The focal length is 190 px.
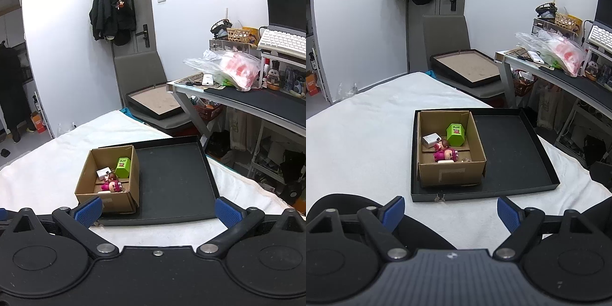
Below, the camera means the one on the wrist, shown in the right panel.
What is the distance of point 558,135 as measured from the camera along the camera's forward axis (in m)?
0.925

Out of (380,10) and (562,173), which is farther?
(380,10)

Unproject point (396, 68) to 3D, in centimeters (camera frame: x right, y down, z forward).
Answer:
(-67.6, -92.1, 178.2)

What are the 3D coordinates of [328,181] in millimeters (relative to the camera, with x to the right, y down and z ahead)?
(-377, 81, 437)

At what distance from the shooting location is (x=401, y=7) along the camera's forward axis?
1.353m

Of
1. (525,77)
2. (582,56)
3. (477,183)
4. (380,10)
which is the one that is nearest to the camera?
(477,183)

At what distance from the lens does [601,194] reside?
47.4 centimetres

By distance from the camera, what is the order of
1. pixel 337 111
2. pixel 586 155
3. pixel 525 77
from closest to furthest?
1. pixel 337 111
2. pixel 586 155
3. pixel 525 77

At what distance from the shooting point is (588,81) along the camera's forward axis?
588 mm

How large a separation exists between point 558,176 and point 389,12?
190.7 cm

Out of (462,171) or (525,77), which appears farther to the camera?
(525,77)

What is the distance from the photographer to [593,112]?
2.359 ft

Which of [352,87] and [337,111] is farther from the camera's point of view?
[352,87]

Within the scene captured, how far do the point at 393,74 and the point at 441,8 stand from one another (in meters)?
0.920

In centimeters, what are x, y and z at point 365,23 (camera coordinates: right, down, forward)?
(-84.1, -120.1, 123.2)

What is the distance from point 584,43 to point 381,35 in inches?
66.92

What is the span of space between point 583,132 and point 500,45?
2.488 ft

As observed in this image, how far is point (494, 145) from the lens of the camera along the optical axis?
59.0 cm

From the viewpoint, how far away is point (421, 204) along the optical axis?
1.400 ft

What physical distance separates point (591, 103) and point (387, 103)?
782 mm

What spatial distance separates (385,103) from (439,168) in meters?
0.488

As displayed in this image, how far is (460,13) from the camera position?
110.6 centimetres

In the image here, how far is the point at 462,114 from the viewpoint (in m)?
0.539
